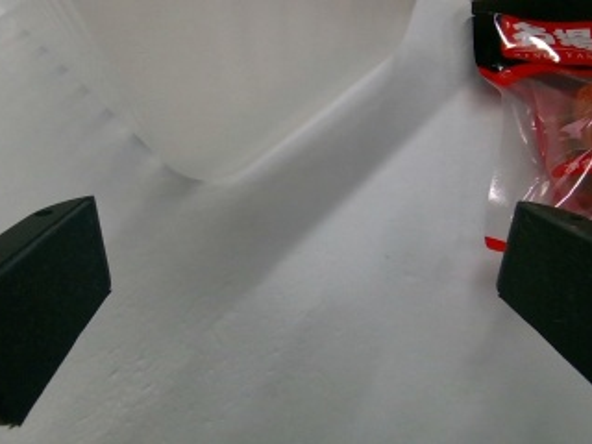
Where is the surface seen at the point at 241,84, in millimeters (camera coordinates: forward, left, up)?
(124, 17, 43)

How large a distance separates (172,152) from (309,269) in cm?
6.6

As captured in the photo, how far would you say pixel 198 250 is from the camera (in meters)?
0.147

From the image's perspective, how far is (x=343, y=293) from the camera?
137 millimetres

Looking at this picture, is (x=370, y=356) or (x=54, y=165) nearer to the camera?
(x=370, y=356)

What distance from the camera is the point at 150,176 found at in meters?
0.166

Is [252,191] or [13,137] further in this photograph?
[13,137]

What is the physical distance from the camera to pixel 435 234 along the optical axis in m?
0.147

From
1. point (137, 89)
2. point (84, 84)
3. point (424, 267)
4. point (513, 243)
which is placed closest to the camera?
point (513, 243)

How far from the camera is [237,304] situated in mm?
136

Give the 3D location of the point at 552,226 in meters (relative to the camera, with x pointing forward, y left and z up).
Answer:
(0.079, -0.049, -0.001)

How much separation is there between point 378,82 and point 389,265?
3.62 inches

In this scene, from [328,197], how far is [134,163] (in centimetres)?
8.5

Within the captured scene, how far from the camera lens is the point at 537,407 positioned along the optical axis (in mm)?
117

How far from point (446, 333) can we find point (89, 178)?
0.151 m

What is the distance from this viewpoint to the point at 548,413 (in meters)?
0.117

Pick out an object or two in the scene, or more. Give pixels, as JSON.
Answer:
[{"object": "clear container", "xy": [254, 84]}]

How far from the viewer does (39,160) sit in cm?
17.3
